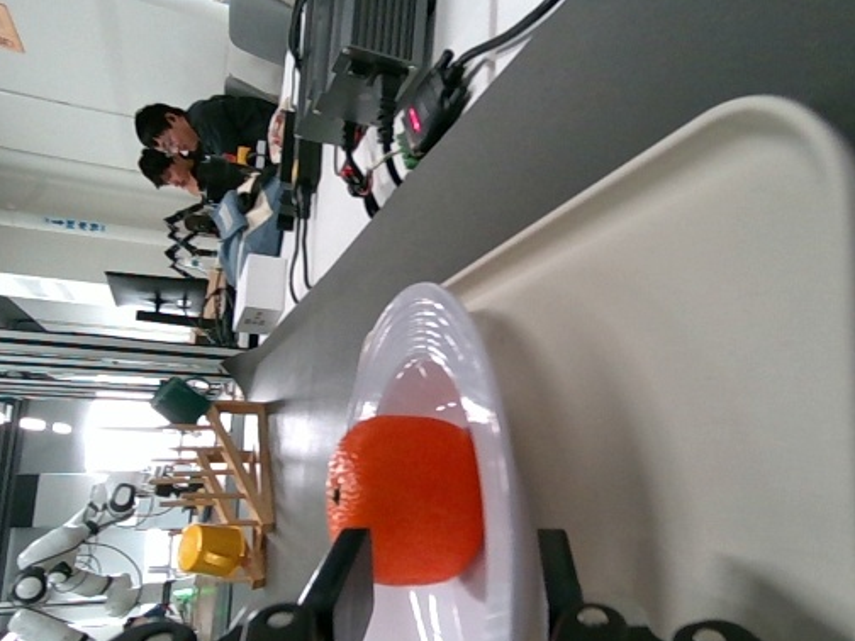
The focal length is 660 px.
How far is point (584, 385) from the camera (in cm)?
21.8
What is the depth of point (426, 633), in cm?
28.7
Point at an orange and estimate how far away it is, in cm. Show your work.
Position in the image: (401, 470)
Endpoints: (404, 416), (404, 584)
Apparent span = 584 - 416 = 168 px
True span ~ 6.1 cm
Depth = focal length * true span / apparent span = 660 * 6.1 / 168 = 24.0 cm
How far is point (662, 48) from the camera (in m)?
0.201
